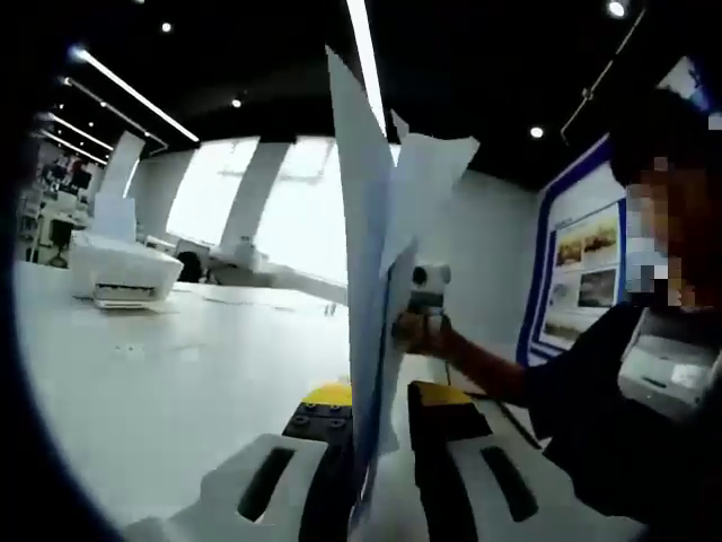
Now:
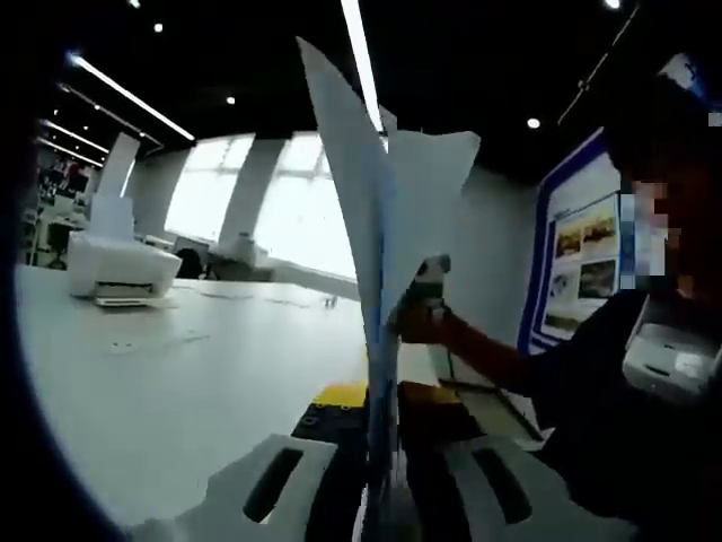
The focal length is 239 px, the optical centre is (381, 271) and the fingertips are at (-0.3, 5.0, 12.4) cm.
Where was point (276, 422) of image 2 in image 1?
[274, 428]
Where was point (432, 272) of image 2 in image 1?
[432, 282]
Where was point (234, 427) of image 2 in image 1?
[231, 431]
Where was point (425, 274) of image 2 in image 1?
[425, 284]
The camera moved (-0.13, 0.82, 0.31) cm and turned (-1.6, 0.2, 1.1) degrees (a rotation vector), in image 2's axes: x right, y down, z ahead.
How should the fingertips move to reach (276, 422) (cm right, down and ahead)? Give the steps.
Match in image 1: (274, 428)
Lens distortion: too large to triangulate
Estimated depth ~ 26.8 cm
Right of the camera ~ -15.0 cm
Down from the camera ~ 21.7 cm
Offset = (right, down, depth) - fingertips = (-15.0, 21.7, 26.8) - (-0.3, 5.0, 12.4) = (-14.7, 16.7, 14.4) cm
Between the fingers? no
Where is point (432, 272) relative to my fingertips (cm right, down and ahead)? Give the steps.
Match in image 1: (432, 282)
Lens distortion: small
Without the rotation = (432, 282) rotated by (1.6, -0.2, -1.1) degrees = (431, 274)
Disparity in y = 274 - 272 = 2 px, too small to triangulate
Estimated depth ~ 34.2 cm
Right of the camera ~ 7.5 cm
Down from the camera ~ 0.2 cm
Offset = (right, down, depth) - fingertips = (7.5, 0.2, 34.2) - (-0.3, 5.0, 12.4) = (7.8, -4.8, 21.8) cm
Between the fingers? no
